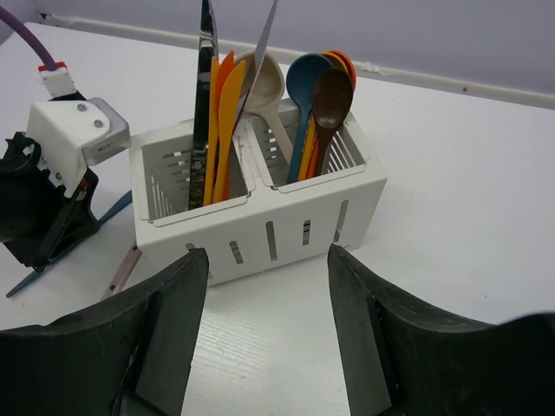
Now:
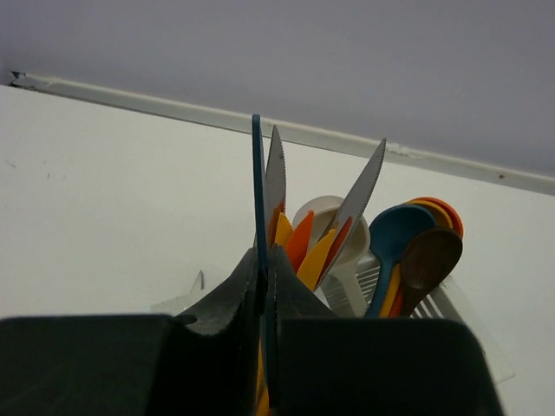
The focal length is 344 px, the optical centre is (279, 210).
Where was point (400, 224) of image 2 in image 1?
[308, 71]
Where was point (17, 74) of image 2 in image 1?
[45, 15]
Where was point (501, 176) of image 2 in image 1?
[465, 89]
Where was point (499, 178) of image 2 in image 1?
[462, 91]
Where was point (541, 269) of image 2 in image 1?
[482, 160]
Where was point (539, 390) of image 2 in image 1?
[457, 246]
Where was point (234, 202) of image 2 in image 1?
hidden
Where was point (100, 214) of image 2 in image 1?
hidden
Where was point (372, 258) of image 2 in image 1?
[295, 107]
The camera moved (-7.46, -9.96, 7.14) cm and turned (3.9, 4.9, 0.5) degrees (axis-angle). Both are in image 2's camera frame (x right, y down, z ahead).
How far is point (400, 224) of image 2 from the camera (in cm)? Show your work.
Same point in image 1: (308, 71)
Lens distortion: small
Without the rotation = (308, 71) rotated by (-3.9, -4.9, -0.5) degrees = (277, 98)
Shift in y = 98 - 224 = -126 px
Pixels from centre = 98 - 210 = -112 px
Depth = (focal length * move down - pixels from centre * move ahead) / shift = (344 * (-9.96) - (-112) * 7.14) / (-126) = (-3426.24 - (-799.68)) / (-126) = -2626.56 / (-126) = 20.8 cm
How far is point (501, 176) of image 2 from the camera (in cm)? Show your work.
Same point in image 1: (465, 89)
Lens distortion: small
Without the rotation = (465, 89) rotated by (-3.9, -4.9, -0.5) degrees = (424, 118)
Shift in x = 424 - 501 = -77 px
Pixels from centre = 424 - 279 = 145 px
Depth = (focal length * move right - pixels from centre * move ahead) / shift = (344 * (-7.46) - 145 * 7.14) / (-77) = (-2566.24 - 1035.3) / (-77) = -3601.54 / (-77) = 46.8 cm
